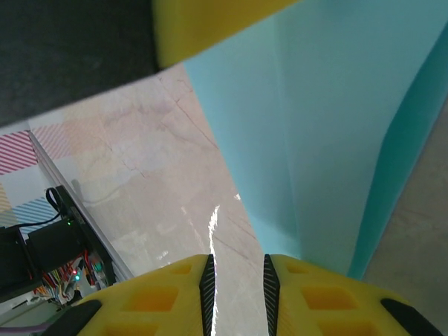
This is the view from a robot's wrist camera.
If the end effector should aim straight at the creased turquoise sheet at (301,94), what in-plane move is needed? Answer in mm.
17 right, 53 up
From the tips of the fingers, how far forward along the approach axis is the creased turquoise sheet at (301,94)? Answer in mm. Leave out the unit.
12
